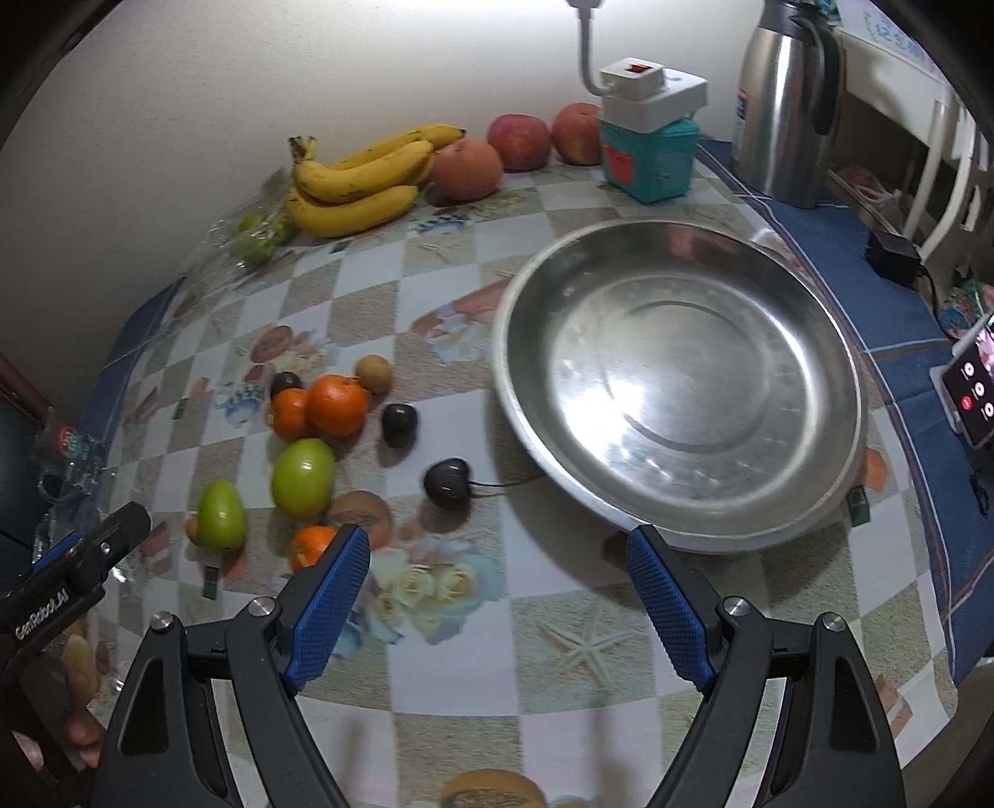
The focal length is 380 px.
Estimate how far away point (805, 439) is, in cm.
17.3
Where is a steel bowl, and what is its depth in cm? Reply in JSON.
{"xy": [671, 371], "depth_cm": 21.5}
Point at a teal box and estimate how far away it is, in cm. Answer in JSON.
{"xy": [650, 166], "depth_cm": 26.0}
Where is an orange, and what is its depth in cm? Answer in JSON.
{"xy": [336, 399], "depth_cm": 21.2}
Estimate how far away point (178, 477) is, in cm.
25.6
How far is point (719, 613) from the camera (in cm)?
6.7
